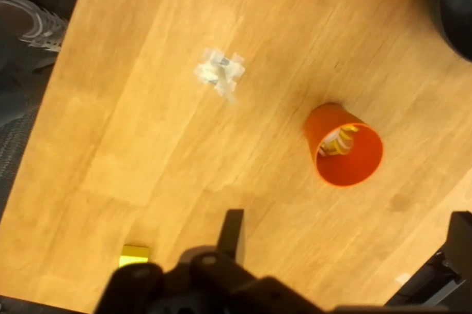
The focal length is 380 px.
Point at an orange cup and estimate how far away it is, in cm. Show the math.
Location: (344, 169)
Endpoints: (304, 122), (373, 172)
Span in pixels = √((373 − 304)² + (172 − 122)²) = 85 px
True span ≈ 9.9 cm
Distance = focal length × true span / span in pixels = 380 × 9.9 / 85 = 44.3 cm
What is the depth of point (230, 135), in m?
0.455
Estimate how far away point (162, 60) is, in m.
0.396
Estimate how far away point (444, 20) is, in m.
0.409
